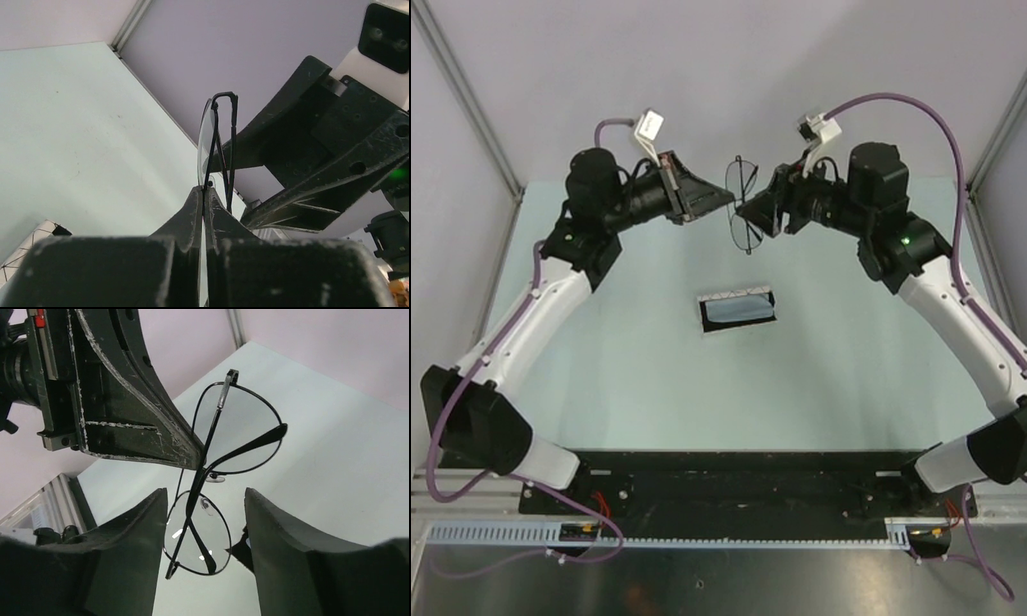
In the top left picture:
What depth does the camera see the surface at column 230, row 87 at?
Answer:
767 mm
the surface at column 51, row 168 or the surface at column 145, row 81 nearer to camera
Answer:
The surface at column 51, row 168
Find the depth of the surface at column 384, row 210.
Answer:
770 mm
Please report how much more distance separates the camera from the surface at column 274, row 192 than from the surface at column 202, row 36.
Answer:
153 mm
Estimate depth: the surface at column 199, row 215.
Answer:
96 mm
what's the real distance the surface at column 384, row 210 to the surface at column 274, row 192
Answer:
336 mm
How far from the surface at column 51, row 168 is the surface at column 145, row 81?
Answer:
485 mm
